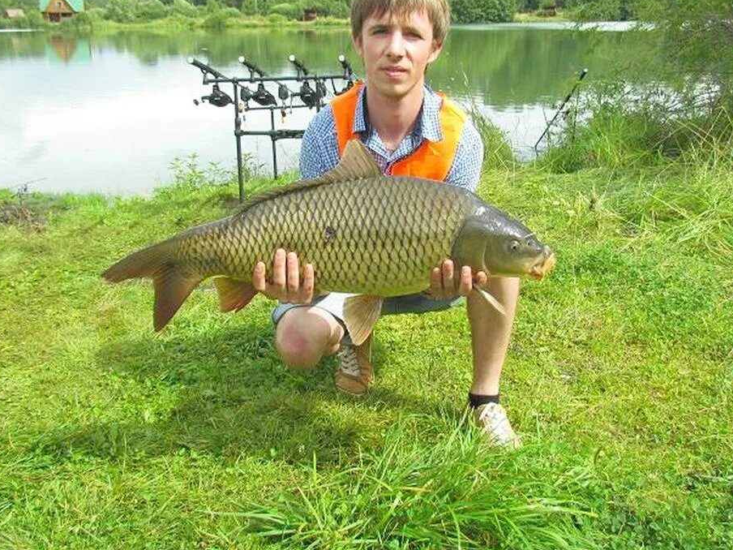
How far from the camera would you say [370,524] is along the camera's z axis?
1.44m

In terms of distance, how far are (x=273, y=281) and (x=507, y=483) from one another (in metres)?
0.71

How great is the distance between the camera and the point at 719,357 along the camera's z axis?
2.26 meters

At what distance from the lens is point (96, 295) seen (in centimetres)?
296

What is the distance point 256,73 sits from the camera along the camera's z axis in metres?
4.87

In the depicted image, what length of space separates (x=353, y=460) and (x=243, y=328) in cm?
95

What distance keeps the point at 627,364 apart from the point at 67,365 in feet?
6.44

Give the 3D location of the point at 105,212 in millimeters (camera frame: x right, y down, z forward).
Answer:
(-1841, -446, 4522)

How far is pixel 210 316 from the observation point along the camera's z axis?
2.66 metres

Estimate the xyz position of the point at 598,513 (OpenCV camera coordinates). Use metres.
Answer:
(0.54, 0.56, 1.52)

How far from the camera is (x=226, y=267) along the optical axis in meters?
1.58

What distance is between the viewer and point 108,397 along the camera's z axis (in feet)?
6.84

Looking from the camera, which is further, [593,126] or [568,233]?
[593,126]

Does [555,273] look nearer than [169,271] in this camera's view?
No

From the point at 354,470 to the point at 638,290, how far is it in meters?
1.64

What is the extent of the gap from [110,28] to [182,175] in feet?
138

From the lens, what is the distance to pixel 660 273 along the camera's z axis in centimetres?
282

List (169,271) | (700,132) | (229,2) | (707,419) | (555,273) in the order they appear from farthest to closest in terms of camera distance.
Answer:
(229,2) > (700,132) > (555,273) > (707,419) > (169,271)

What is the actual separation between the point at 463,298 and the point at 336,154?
658 mm

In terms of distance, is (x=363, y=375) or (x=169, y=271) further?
(x=363, y=375)

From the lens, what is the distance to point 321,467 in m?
1.76

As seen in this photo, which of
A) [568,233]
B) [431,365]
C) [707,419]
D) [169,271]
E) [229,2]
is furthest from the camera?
[229,2]

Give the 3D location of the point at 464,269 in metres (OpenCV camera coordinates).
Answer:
(0.23, -0.01, 1.50)
